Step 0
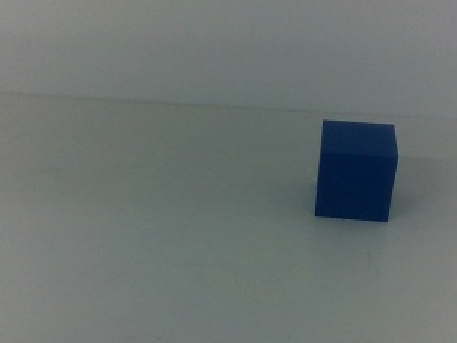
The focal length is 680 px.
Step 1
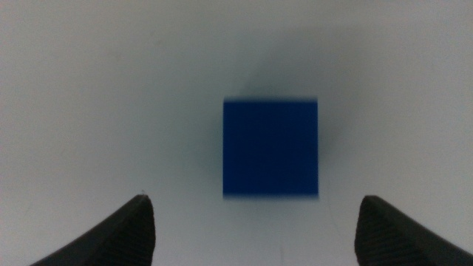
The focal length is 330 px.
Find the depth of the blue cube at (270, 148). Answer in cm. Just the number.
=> 17.2
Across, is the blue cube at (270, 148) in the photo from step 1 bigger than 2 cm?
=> Yes
